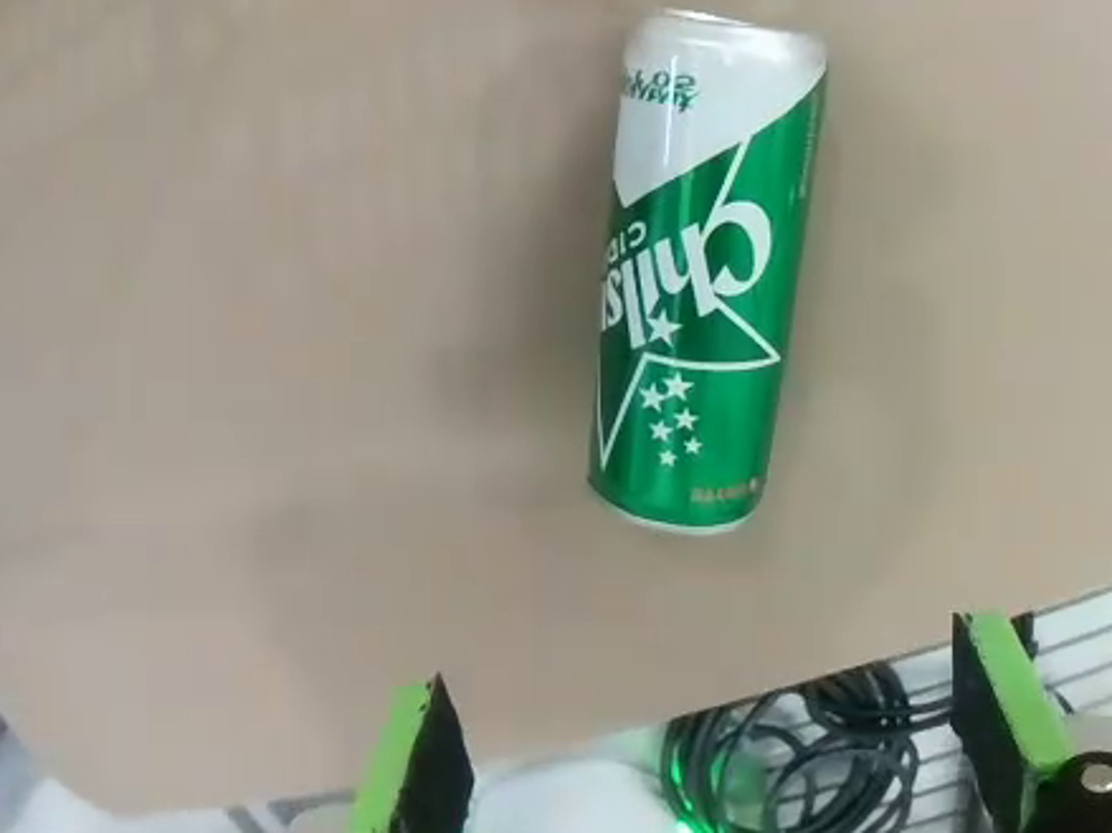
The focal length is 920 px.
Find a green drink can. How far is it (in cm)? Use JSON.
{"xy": [720, 92], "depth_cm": 20.6}
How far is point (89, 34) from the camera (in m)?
0.237
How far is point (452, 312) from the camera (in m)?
0.278
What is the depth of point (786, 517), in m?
0.309
